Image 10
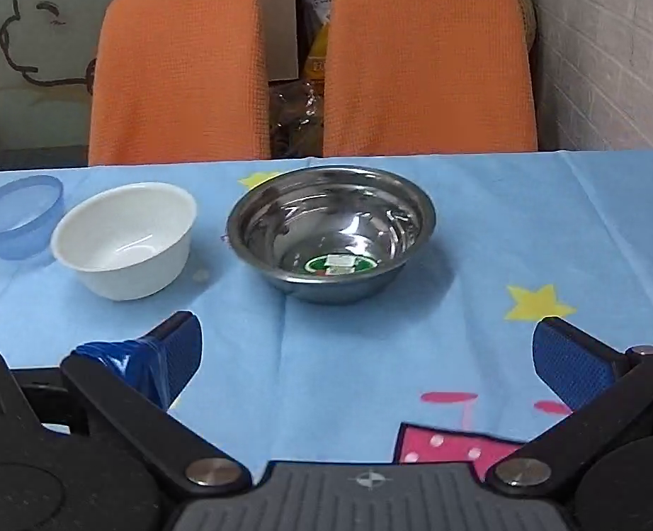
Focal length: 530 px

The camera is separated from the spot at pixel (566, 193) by 0.440 metres.
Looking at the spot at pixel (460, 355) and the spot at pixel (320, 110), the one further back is the spot at pixel (320, 110).
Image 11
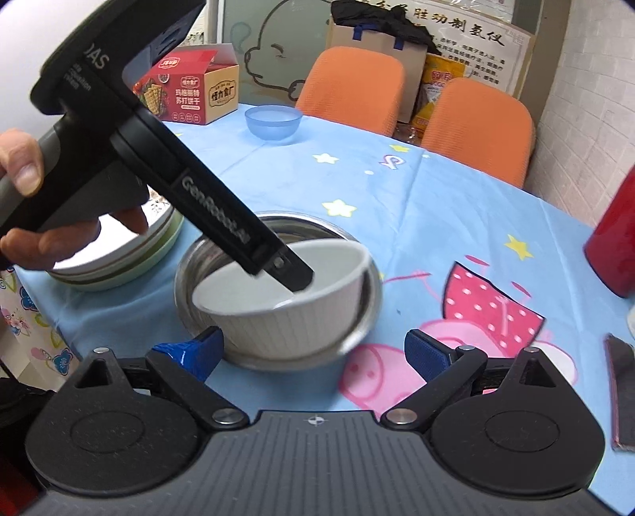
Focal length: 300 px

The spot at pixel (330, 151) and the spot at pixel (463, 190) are 0.227 metres apart.
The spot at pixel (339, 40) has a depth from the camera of 1.031 metres.
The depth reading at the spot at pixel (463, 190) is 0.429 metres.
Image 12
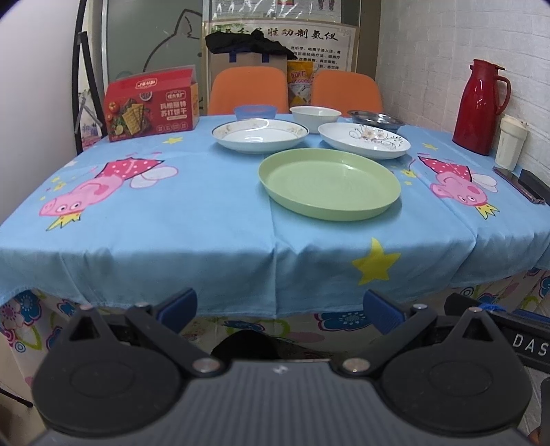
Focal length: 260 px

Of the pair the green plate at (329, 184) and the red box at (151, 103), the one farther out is the red box.
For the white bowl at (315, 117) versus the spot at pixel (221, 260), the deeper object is the white bowl at (315, 117).
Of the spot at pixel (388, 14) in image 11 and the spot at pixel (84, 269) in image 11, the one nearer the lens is the spot at pixel (84, 269) in image 11.
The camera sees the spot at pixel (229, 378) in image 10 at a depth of 0.315 metres.
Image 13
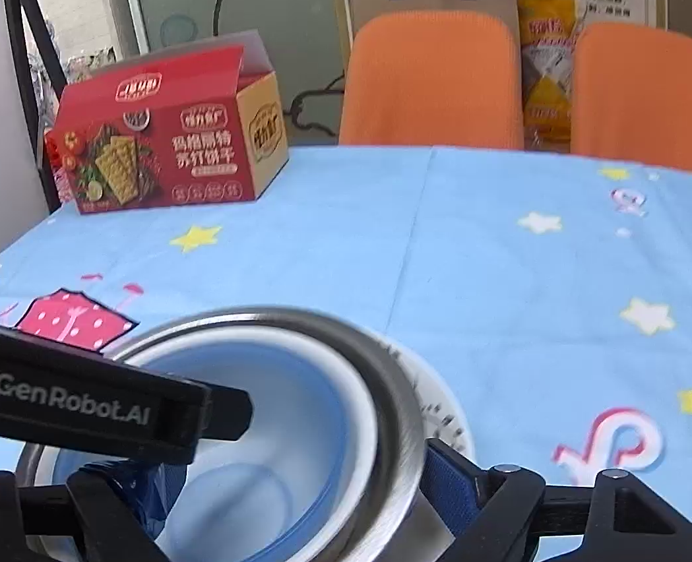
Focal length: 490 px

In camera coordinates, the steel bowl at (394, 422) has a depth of 0.131 metres.
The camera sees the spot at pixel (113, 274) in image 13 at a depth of 0.382 metres.
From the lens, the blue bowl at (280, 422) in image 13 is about 0.163 metres away.
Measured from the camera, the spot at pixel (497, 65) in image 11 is 0.937 metres away.
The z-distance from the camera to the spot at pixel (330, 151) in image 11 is 0.465 metres.
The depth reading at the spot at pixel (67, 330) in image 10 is 0.353 metres.
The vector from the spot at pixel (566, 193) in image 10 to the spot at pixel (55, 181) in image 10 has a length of 0.473 metres.
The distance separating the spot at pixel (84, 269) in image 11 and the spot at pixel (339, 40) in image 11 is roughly 1.310 metres.
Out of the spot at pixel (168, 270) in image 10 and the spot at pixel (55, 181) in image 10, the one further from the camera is the spot at pixel (55, 181) in image 10.
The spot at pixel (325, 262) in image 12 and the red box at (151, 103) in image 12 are 0.534 metres apart.
